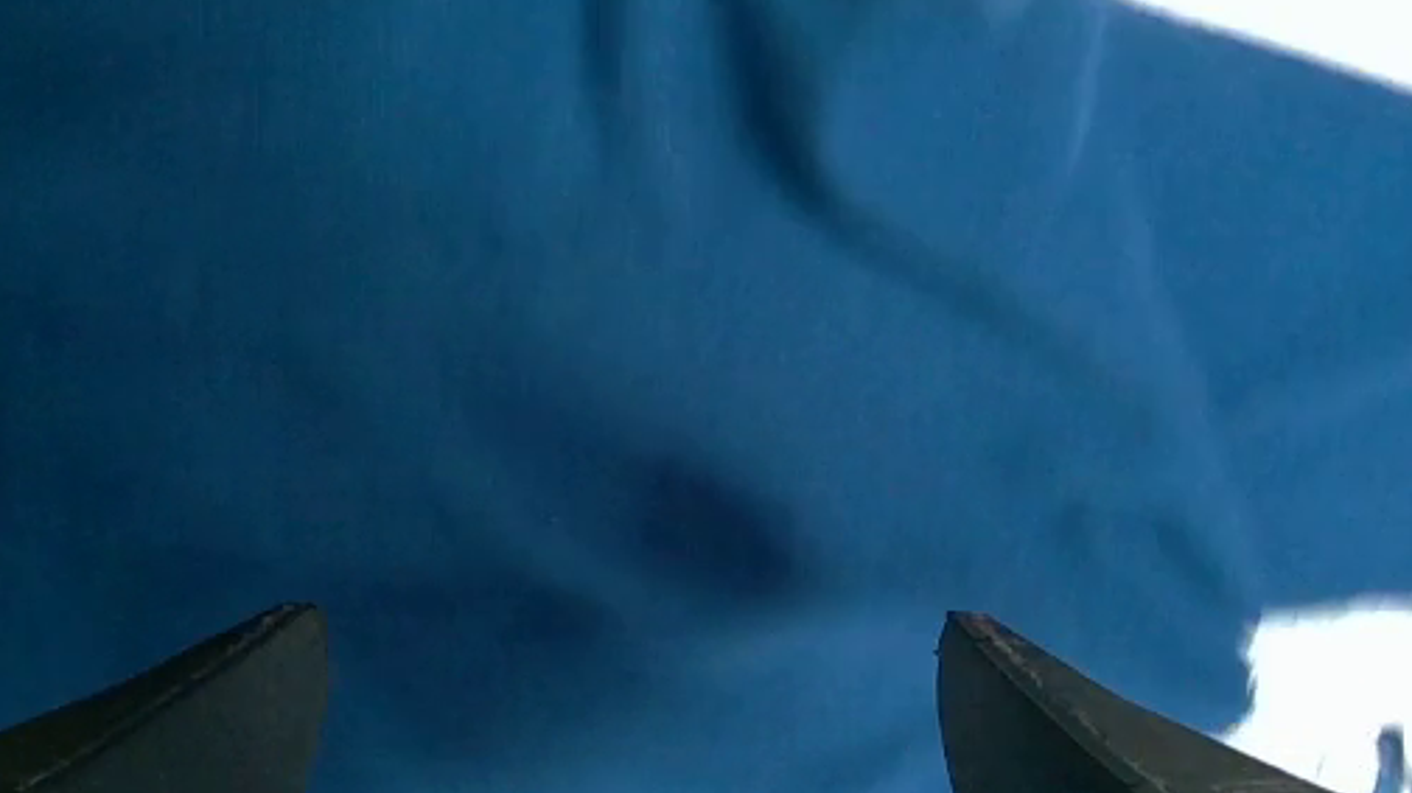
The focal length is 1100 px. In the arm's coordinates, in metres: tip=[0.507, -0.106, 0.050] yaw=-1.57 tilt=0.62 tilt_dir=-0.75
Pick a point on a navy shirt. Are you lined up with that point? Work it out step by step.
Navy shirt: at (570, 259)
Going straight down, the gripper lands at: (548, 539)
Offset right in the image: about 0.004 m
Offset up in the image: about 0.044 m
Image right, in the arm's axes = (cos(yaw), sin(yaw)) = (cos(-1.57), sin(-1.57)) = (0.001, -1.000)
Image up, in the arm's axes = (-sin(yaw), cos(yaw)) = (1.000, 0.001)
Move = offset right * image right + offset up * image up = 0.004 * (0.001, -1.000) + 0.044 * (1.000, 0.001) = (0.044, -0.004) m
Target = tip + move = (0.507, -0.106) + (0.044, -0.004) = (0.551, -0.110) m
Length of the move = sqrt(0.044^2 + (-0.004)^2) = 0.044 m
Lined up (within 0.02 m)? 0.044 >= 0.02, so no
